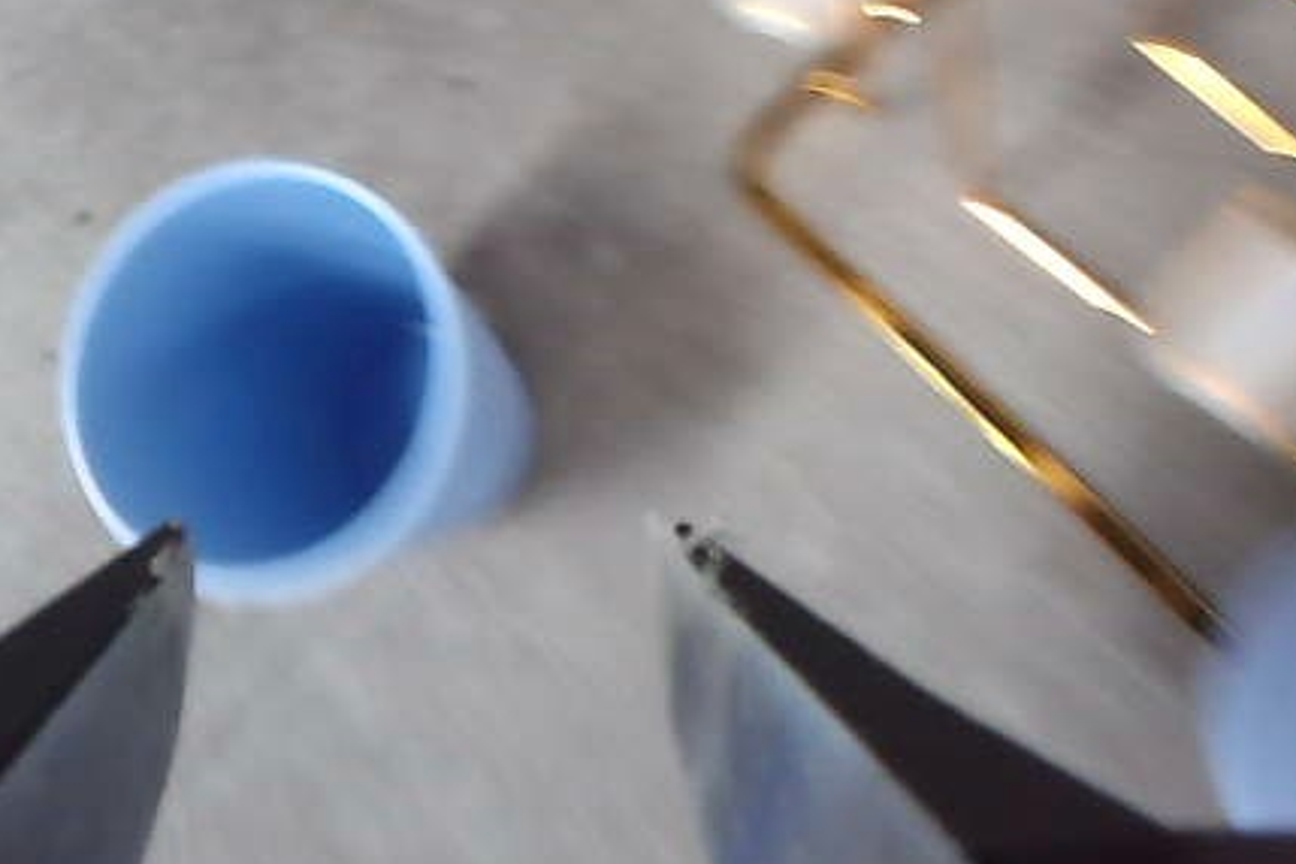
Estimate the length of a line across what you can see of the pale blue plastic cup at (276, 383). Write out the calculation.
True size ~ 8.5 cm
Edges: (176, 182), (368, 566)
Size in pixels = sqrt((368 - 176)**2 + (566 - 182)**2) = 429 px
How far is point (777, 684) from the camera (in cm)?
10.2
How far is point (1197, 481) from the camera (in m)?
0.301
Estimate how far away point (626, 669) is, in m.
0.330
